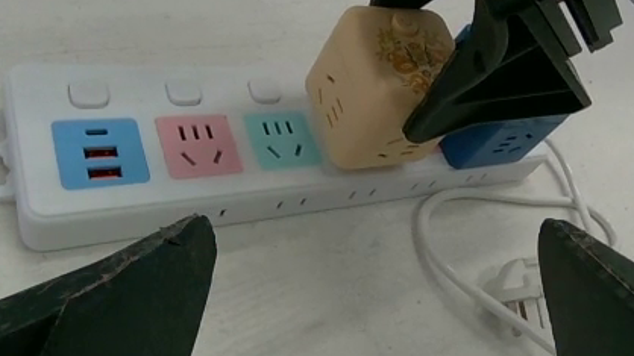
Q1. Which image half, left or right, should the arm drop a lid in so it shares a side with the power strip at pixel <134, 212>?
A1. left

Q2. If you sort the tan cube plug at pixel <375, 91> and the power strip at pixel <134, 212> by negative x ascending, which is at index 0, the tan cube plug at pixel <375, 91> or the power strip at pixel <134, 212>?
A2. the tan cube plug

